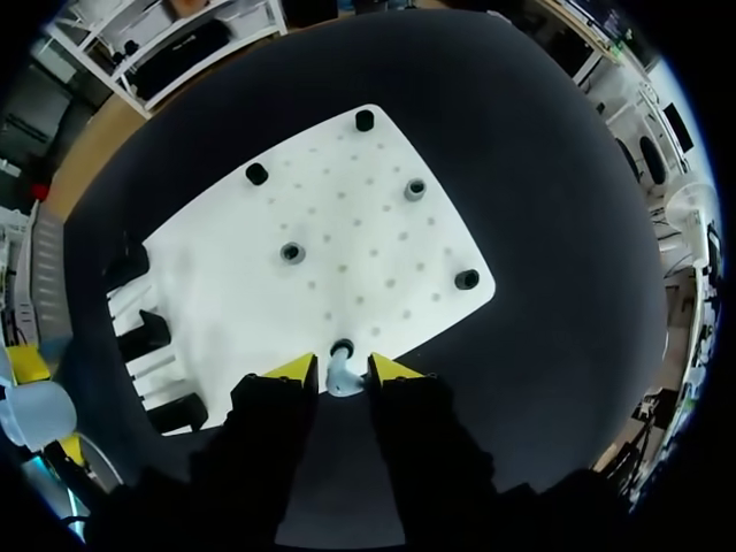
How much distance separates the camera from the white board at (345, 230)? I need it in centimeters. Reply in plain English. -> Approximately 14.2cm.
Does the spot at (513, 159) fall at a range of less than 6cm from the camera? Return a boolean. -> false
Judge whether the spot at (332, 475) lies more than 20cm away from the camera. Return a boolean. -> false
Depth of the spot at (388, 169) from the viewer? I need it in centimeters. Reply in plain English. -> About 14.6cm.
Judging from the image, how far is the white board at (345, 230) from the white earbud at (340, 376)? I need it in centimeters. Reply in plain English. -> I'd say 8.2cm.
Out of the white earbud at (340, 376) and the spot at (454, 271), which is closer in? Reply in plain English. -> The closer one is the white earbud at (340, 376).
the camera and the spot at (236, 350) less than 20cm apart? Return a boolean. -> true
How far from the camera would you say the spot at (503, 232) is? I need it in centimeters. Reply in plain English. -> The spot at (503, 232) sits about 14.1cm away.
